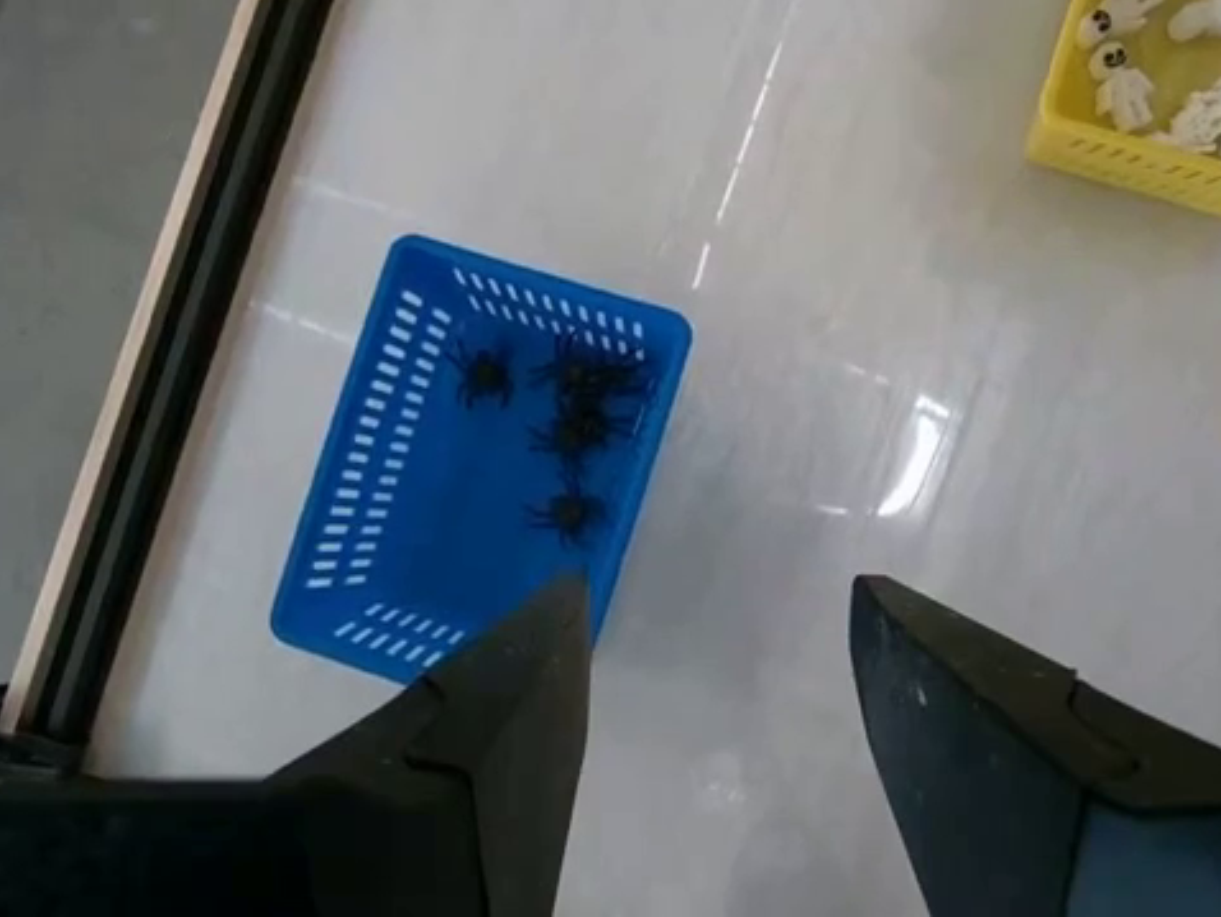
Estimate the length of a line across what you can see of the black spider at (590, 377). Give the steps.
Physical span: about 3.7 cm
Edges: (550, 361), (633, 395)
Apparent span = sqrt((633 - 550)^2 + (395 - 361)^2) = 90 px
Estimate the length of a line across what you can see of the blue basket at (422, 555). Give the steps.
Physical span: about 11.3 cm
Edges: (330, 432), (632, 527)
Apparent span = sqrt((632 - 330)^2 + (527 - 432)^2) = 317 px
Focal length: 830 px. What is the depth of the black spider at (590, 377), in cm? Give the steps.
Depth = focal length * physical span / apparent span = 830 * 3.7 / 90 = 34.1 cm
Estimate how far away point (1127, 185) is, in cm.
32.4
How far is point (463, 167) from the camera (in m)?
0.355
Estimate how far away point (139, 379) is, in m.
0.348
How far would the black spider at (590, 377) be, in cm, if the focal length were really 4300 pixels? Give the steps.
Depth = focal length * physical span / apparent span = 4300 * 3.7 / 90 = 176.8 cm
